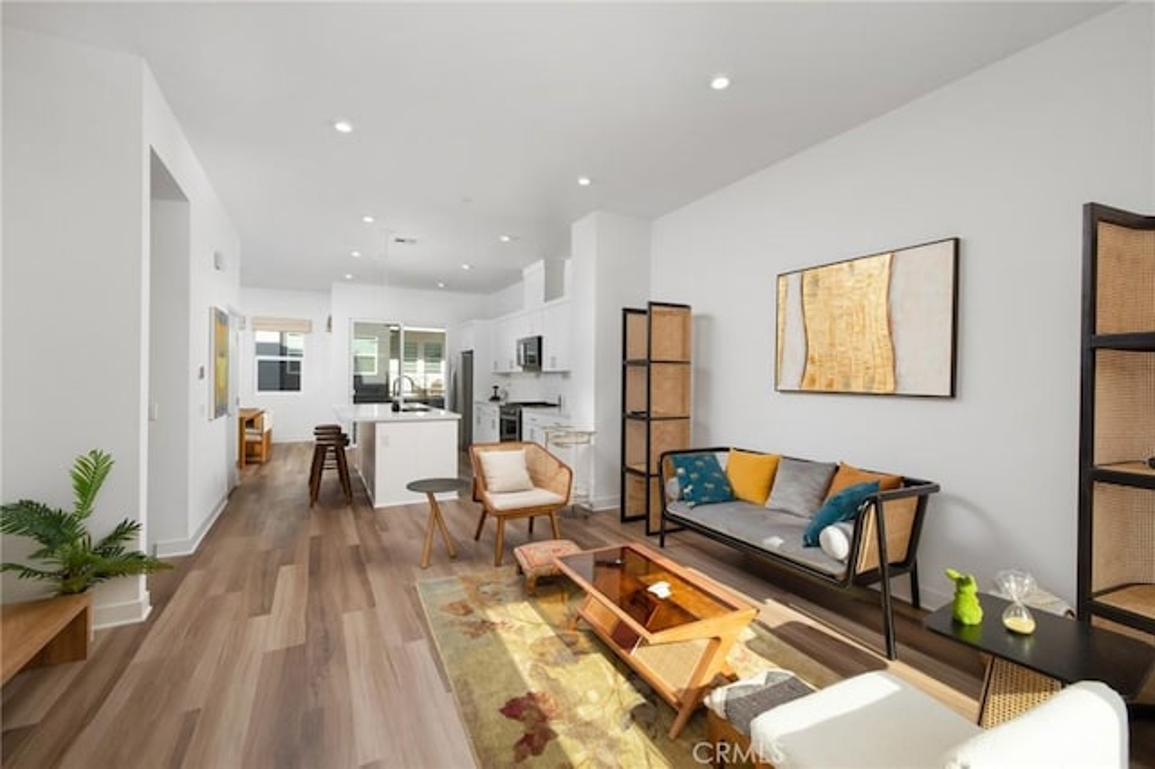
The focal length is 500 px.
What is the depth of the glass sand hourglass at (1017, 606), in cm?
181.0
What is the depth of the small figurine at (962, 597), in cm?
183.1
